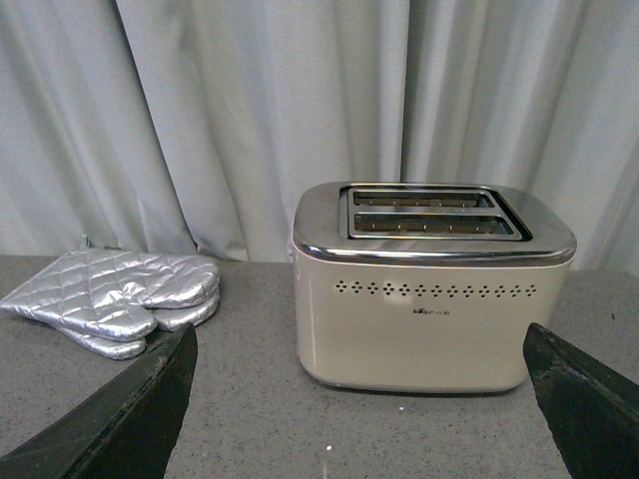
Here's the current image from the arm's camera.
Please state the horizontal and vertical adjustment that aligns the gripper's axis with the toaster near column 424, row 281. Right by 3in / down by 5in.
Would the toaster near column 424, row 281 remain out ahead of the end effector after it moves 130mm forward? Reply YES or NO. YES.
